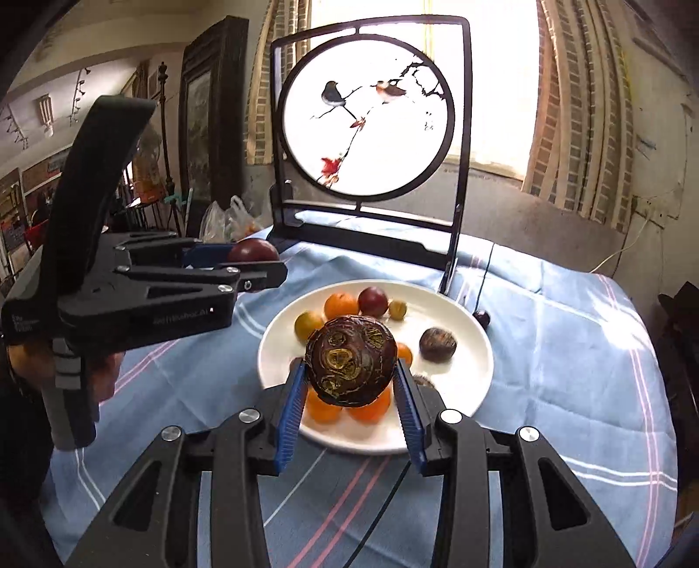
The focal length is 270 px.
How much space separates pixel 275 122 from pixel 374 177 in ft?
0.708

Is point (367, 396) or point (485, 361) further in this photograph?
point (485, 361)

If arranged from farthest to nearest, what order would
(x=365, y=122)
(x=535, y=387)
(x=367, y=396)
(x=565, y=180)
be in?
(x=565, y=180) > (x=365, y=122) > (x=535, y=387) > (x=367, y=396)

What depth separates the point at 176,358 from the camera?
0.283 meters

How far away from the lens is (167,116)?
4.393 feet

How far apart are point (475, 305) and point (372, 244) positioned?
20.2cm

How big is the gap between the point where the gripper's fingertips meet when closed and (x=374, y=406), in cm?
10.9

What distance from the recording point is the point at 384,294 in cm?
35.2

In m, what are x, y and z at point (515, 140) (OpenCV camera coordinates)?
(0.620, -0.593, 0.747)

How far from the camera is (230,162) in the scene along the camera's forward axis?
4.338ft

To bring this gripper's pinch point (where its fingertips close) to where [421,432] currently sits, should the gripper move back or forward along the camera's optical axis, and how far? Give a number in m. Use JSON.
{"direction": "back", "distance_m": 0.056}

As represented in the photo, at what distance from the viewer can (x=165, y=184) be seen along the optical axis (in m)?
1.711

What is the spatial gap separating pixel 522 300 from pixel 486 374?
24.0 cm

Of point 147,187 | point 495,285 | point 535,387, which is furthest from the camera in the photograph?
point 147,187

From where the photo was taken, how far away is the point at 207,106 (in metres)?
1.122

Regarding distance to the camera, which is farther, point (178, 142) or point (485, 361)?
point (178, 142)

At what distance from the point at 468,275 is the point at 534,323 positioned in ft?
0.519

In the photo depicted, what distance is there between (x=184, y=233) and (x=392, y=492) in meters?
2.068

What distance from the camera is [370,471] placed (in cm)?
19.6

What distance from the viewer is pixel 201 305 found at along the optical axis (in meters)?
0.098

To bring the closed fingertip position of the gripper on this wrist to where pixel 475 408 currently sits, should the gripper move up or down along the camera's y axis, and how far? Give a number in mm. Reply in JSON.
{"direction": "down", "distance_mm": 60}

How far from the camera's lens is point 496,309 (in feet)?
1.251

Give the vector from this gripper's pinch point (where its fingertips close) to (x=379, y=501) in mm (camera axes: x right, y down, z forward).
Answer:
(22, 129, 42)

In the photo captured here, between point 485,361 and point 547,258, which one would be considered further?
point 547,258

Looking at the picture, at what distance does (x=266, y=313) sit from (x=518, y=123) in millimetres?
1062

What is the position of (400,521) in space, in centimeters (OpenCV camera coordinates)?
(3.9, 17.6, 15.5)

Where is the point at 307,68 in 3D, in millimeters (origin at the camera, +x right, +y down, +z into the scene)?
(-74, -385, 327)
